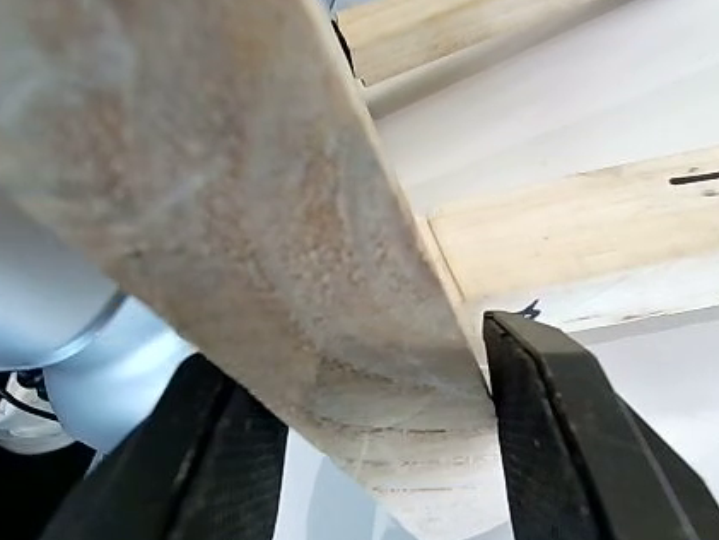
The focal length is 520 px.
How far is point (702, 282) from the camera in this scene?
12.1 centimetres

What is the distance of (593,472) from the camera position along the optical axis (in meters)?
0.056

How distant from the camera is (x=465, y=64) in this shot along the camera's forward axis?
282mm

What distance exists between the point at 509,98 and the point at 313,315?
21.9 centimetres

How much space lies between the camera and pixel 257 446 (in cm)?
7.0

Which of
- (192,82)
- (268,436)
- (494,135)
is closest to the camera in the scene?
(192,82)

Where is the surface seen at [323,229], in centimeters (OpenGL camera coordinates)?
(-0.4, 0.5, -6.1)

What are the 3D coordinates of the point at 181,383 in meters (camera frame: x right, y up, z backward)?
(-0.024, -0.015, -0.069)

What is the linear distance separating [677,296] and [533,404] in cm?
7.9

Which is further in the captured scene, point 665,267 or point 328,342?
point 665,267

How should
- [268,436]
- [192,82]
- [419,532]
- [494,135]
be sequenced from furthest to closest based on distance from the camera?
[494,135] → [419,532] → [268,436] → [192,82]

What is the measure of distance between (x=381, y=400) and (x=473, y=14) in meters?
0.243

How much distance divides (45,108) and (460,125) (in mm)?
220

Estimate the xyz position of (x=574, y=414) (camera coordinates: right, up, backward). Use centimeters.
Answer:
(2.6, -1.8, -6.2)

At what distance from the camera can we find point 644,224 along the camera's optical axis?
4.99 inches

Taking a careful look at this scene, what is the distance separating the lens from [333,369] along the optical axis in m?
0.072

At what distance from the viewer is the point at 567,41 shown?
26.3 cm

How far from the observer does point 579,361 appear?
2.76 inches

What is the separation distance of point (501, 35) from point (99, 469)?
285mm

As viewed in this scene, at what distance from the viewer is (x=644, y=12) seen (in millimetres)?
257

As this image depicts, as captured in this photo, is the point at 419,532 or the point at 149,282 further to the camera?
the point at 419,532

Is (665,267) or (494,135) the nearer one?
(665,267)

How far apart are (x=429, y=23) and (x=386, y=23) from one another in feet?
0.069
